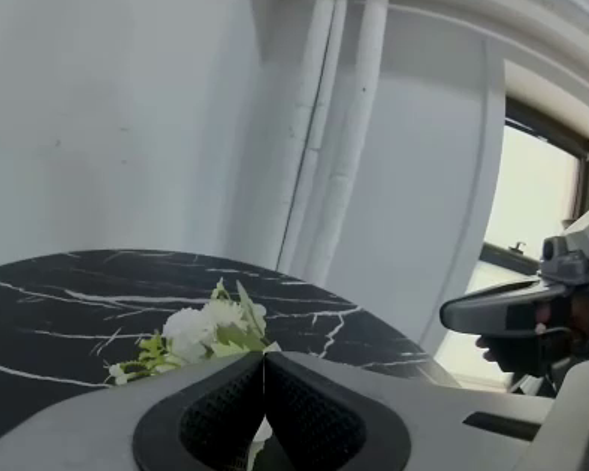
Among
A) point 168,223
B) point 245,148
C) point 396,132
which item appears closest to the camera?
point 168,223

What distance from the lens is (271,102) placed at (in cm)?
91.3

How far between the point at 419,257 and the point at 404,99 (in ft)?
2.13

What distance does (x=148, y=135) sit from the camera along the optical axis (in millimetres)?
478

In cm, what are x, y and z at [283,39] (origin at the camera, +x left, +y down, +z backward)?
(1.8, -90.5, -86.6)

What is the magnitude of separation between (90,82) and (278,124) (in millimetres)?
728

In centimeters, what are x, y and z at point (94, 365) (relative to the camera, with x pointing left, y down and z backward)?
(19.4, 13.2, -15.2)

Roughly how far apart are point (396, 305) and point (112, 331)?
1018 mm

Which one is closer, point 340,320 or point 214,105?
point 340,320

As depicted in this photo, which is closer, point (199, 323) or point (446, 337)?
point (199, 323)

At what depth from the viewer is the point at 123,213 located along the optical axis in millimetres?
462

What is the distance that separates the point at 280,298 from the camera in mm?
431

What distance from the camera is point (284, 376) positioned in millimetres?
87

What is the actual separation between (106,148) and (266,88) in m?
0.76

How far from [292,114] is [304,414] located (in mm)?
827

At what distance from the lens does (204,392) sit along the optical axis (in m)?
0.06

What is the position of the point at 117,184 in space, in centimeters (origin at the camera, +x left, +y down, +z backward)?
(41.1, -12.6, -42.7)

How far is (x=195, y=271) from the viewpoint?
445 mm

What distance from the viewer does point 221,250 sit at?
100.7cm

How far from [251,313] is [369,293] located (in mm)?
826

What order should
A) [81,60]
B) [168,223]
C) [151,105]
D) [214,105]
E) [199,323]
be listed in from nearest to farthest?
[199,323]
[81,60]
[151,105]
[168,223]
[214,105]

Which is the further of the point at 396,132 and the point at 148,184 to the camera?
the point at 396,132

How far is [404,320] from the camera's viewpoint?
0.95 m
